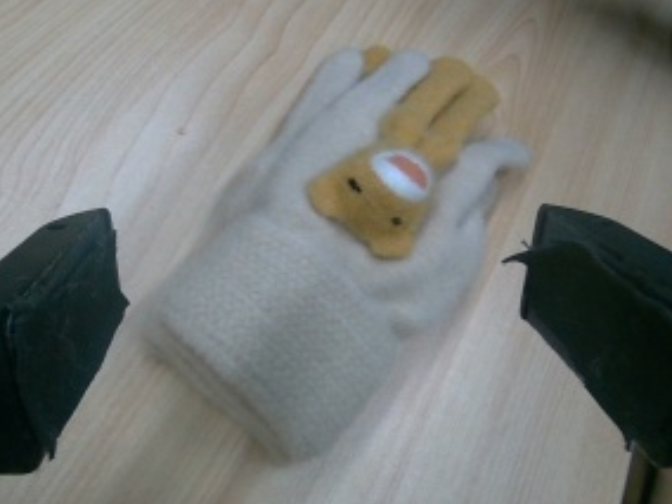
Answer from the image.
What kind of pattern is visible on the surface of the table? Light wood grain
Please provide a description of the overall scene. A pale grey knitted glove with mustard-yellow fingers and a yellow animal face lies on a light wooden surface. Two dark gripper jaws extend into view from the left and right edges. The image is slightly blurred.
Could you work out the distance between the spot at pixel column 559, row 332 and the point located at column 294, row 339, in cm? ~9.2 cm
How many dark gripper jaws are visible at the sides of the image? Two dark gripper jaws are visible.
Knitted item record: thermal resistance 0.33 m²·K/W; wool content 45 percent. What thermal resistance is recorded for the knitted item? The recorded thermal resistance of the knitted item is 0.33 m²·K/W.
